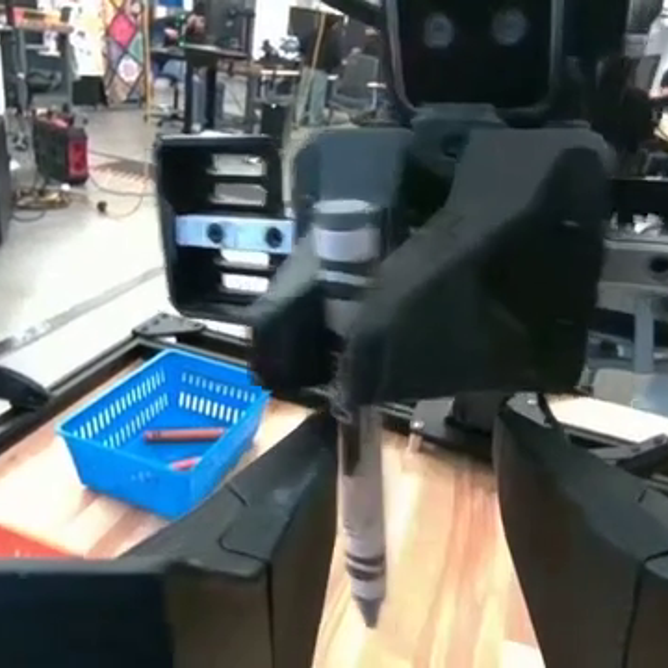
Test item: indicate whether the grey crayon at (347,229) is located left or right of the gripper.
Left
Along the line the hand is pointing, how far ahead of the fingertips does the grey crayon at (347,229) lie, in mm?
7 mm
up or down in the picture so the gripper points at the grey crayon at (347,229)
Up
